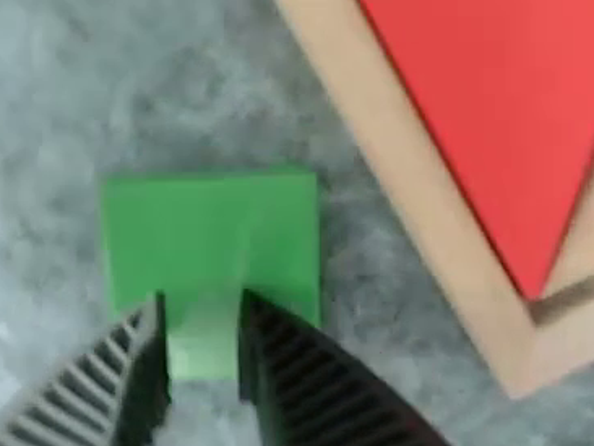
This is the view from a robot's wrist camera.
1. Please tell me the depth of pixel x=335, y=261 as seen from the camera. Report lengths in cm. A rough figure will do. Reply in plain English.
It's roughly 12 centimetres from the lens.
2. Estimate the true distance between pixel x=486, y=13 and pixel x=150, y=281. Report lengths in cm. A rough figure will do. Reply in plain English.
Roughly 6 centimetres.
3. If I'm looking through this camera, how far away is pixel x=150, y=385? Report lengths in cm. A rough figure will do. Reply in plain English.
The depth is 11 centimetres.
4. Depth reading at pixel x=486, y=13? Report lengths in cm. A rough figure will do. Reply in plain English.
11 centimetres, roughly.
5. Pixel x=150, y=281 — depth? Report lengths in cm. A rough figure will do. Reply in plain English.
About 11 centimetres.
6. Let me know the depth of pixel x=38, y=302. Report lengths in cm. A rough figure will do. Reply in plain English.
Its depth is about 12 centimetres.
